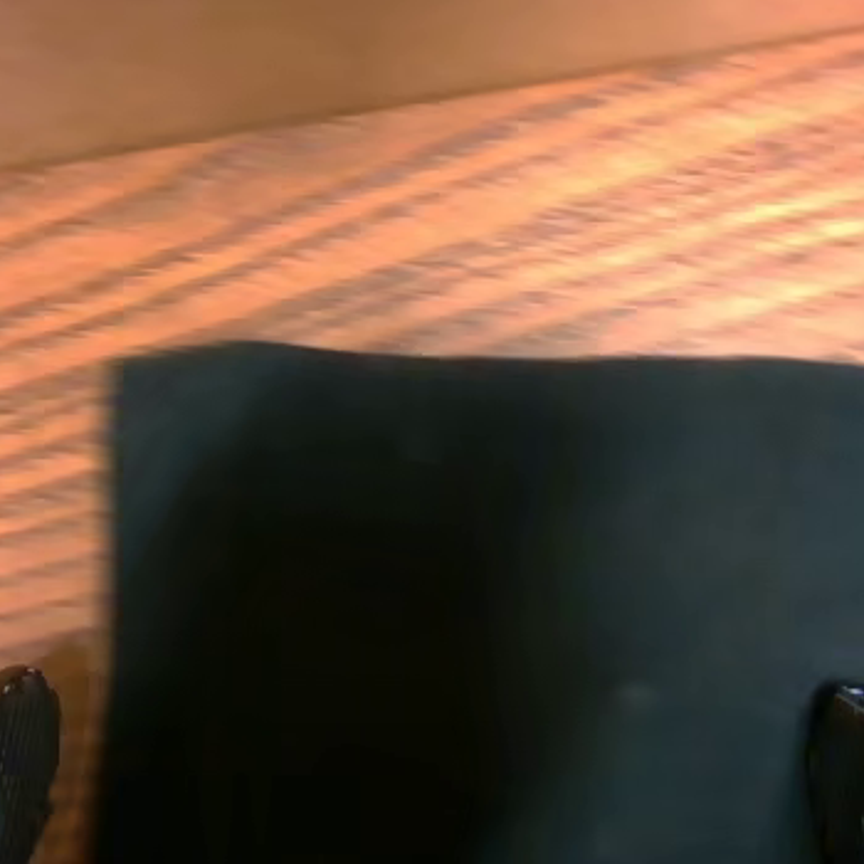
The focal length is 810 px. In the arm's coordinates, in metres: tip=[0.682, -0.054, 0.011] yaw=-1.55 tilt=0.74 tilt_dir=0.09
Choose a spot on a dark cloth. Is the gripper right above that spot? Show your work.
Dark cloth: pixel (507, 581)
Going straight down, the gripper lands at: (438, 710)
Gap right in the image ≈ 0.009 m
Gap up in the image ≈ 0.017 m
Image right, in the arm's axes = (cos(yaw), sin(yaw)) = (cos(-1.55), sin(-1.55)) = (0.021, -1.000)
Image up, in the arm's axes = (-sin(yaw), cos(yaw)) = (1.000, 0.021)
Move = gap right × image right + gap up × image up = 0.009 × (0.021, -1.000) + 0.017 × (1.000, 0.021) = (0.017, -0.009) m
Target = tip + move = (0.682, -0.054) + (0.017, -0.009) = (0.699, -0.063) m
Distance to move = √(0.017² + (-0.009)²) = 0.019 m
Lined up (within 0.02 m)? 0.019 < 0.02, so yes
